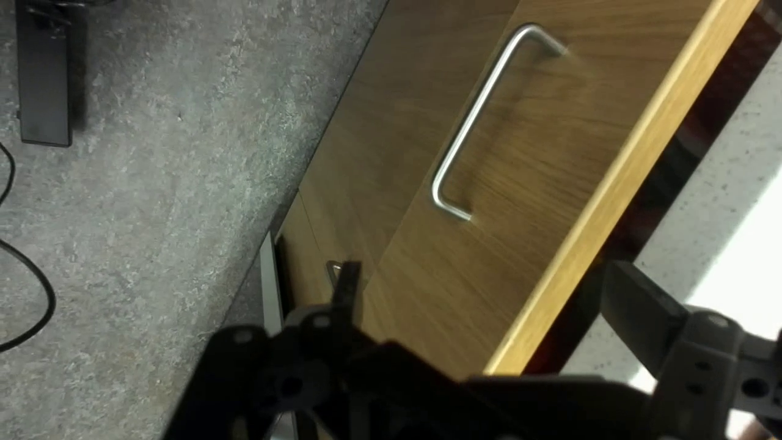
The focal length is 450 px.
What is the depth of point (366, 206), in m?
0.524
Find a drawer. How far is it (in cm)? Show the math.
Pixel: (522, 199)
Edge pixels: (469, 110), (623, 209)
Size in the image = √((623 - 469)² + (209 - 110)²) = 183 px
True size ≈ 9.1 cm
Distance from the camera = focal length · true size / size in the image = 450 · 9.1 / 183 = 22.4 cm
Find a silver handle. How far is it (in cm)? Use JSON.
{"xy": [530, 31], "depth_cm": 23.2}
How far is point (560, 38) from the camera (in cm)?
24.9
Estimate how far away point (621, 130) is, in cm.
18.6
